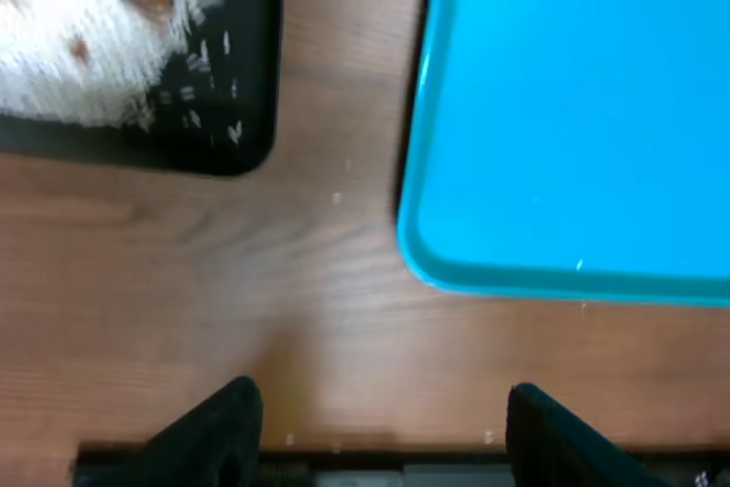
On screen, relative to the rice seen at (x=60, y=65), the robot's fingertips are lower.
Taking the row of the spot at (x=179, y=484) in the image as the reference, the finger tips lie above it.
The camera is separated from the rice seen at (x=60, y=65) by 215 mm.
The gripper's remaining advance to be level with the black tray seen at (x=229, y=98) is 173 mm.
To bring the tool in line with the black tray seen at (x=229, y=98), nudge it left.
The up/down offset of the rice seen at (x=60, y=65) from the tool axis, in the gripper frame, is 56 mm up.
